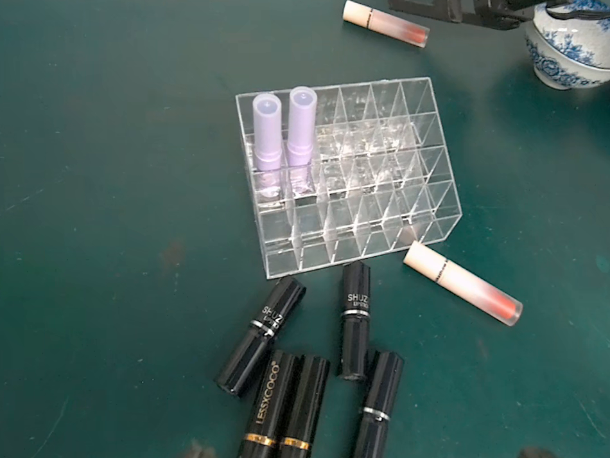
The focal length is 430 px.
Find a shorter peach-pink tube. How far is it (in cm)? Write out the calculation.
Pixel: (422, 258)
Endpoints: (408, 250), (519, 317)
Apparent size = sqrt((519 - 408)^2 + (317 - 250)^2) = 130 px
Physical size ≈ 9.2 cm
Depth = focal length * physical size / apparent size = 430 * 9.2 / 130 = 30.4 cm
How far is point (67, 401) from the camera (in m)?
0.25
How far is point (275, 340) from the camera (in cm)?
27.7
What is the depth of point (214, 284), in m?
0.30
